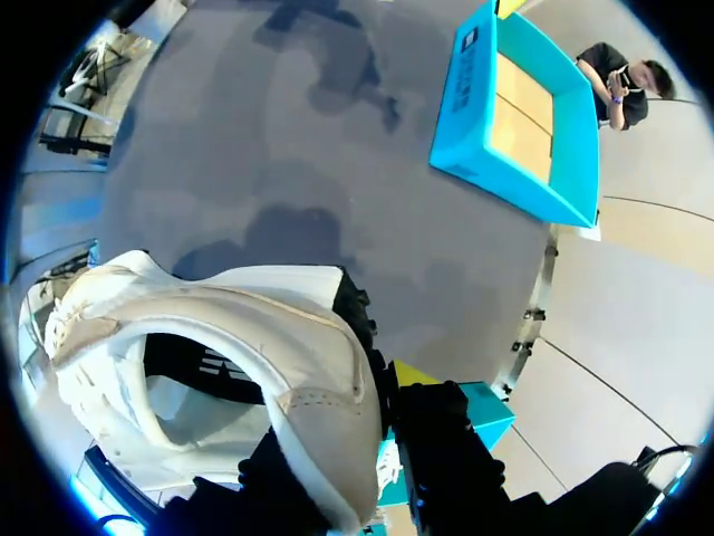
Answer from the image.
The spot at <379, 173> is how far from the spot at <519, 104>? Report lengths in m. Roughly 0.365 m.
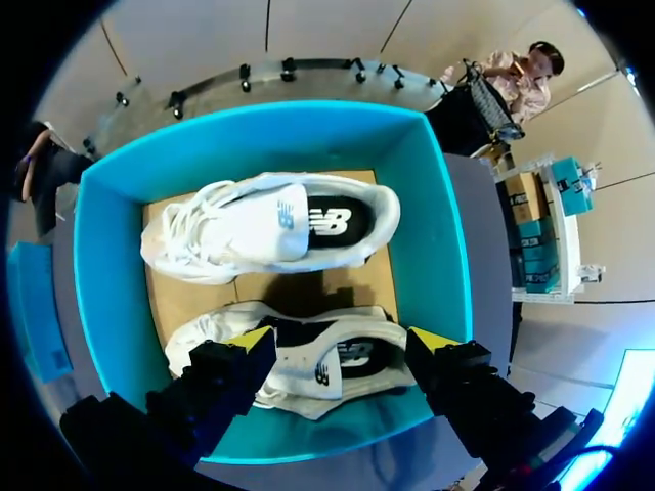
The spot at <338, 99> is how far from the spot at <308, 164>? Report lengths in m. Roughly 1.287 m.
